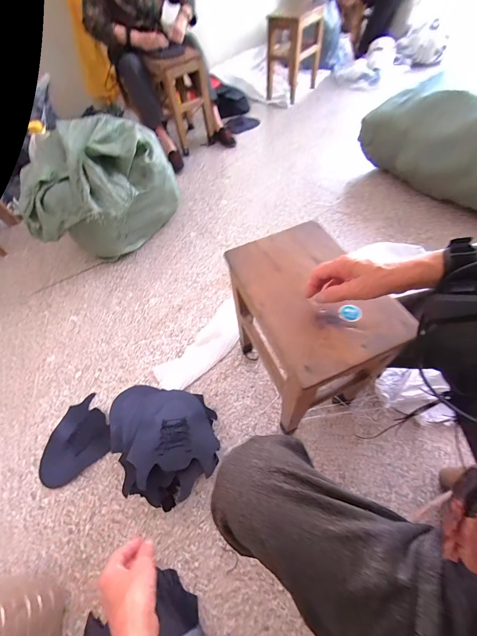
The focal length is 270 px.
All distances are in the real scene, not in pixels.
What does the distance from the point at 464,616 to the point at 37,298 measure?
137.5cm

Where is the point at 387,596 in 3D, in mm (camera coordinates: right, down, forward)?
(149, 279, 274)

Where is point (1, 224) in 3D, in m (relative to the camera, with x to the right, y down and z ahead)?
(-1.181, -0.464, 1.363)

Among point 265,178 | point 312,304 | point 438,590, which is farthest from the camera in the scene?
point 265,178

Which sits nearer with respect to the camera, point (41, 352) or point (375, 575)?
point (375, 575)

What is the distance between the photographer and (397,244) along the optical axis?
1.040 metres

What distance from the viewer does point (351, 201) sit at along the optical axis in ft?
4.182

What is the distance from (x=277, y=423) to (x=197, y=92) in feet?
6.386

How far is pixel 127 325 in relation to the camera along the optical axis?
3.272 ft

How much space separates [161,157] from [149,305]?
2.056 feet

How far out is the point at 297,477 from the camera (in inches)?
12.85

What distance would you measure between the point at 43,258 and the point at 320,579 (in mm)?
1490

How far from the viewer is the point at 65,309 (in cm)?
106.1

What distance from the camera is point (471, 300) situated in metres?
0.314

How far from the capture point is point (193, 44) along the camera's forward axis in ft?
4.713

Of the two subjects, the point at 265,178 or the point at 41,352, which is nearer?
the point at 41,352

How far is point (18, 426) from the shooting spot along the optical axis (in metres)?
0.823

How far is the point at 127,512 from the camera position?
68.3 centimetres

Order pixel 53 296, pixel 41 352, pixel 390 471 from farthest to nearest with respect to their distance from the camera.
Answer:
pixel 53 296
pixel 41 352
pixel 390 471

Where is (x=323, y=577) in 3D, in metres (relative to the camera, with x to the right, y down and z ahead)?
(0.086, 0.262, 0.277)

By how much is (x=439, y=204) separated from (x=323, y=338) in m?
1.165

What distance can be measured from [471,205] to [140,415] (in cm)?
147.5

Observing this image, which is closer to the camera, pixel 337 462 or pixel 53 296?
pixel 337 462
